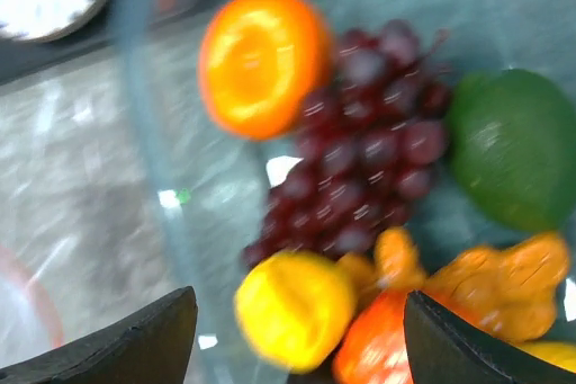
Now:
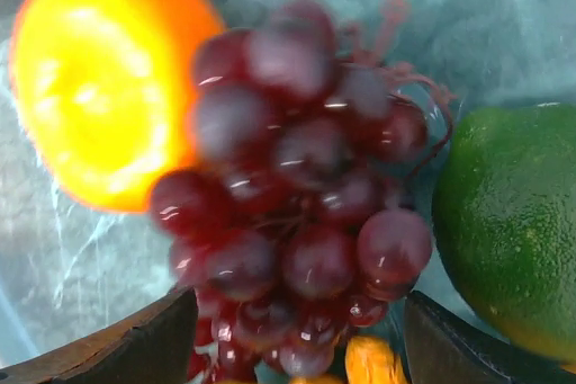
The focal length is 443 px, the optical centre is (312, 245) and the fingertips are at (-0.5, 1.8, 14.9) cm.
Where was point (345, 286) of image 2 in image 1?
[393, 161]
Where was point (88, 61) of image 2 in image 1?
[251, 39]
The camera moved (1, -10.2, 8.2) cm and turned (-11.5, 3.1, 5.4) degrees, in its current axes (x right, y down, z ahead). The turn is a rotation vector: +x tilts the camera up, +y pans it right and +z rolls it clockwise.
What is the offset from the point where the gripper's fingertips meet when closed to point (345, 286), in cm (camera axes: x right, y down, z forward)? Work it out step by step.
Same point in image 1: (393, 161)
Lens distortion: small
With the camera's turn undone = (393, 161) rotated by (11.5, -3.1, -5.4) degrees = (360, 58)
Disparity in y = 58 - 286 = -228 px
Pixels from centre = 58 - 245 = -187 px
Depth = (focal length * move down - pixels from centre * move ahead) / disparity = (443 * (-10.2) - (-187) * 8.2) / (-228) = (-4518.6 - (-1533.4)) / (-228) = -2985.2 / (-228) = 13.1 cm
Right of the camera = (x - centre x) * depth / focal length = (345 - 312) * 13.1 / 443 = 1.0 cm
Down from the camera = (y - centre y) * depth / focal length = (286 - 245) * 13.1 / 443 = 1.2 cm
Offset = (right, down, depth) - fingertips = (1.0, 1.2, 13.1) - (-0.5, 1.8, 14.9) = (1.5, -0.6, -1.8) cm
Between the fingers? maybe
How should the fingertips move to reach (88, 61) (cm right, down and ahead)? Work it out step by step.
Same point in image 1: (251, 39)
Lens distortion: small
With the camera's turn undone = (251, 39) rotated by (11.5, -3.1, -5.4) degrees = (191, -76)
Disparity in y = -76 - 61 = -137 px
Pixels from centre = -76 - 245 = -321 px
Depth = (focal length * move down - pixels from centre * move ahead) / disparity = (443 * (-10.2) - (-321) * 8.2) / (-137) = (-4518.6 - (-2632.2)) / (-137) = -1886.4 / (-137) = 13.8 cm
Right of the camera = (x - centre x) * depth / focal length = (88 - 312) * 13.8 / 443 = -7.0 cm
Down from the camera = (y - centre y) * depth / focal length = (61 - 245) * 13.8 / 443 = -5.7 cm
Offset = (right, down, depth) - fingertips = (-7.0, -5.7, 13.8) - (-0.5, 1.8, 14.9) = (-6.5, -7.5, -1.1) cm
Between the fingers? no
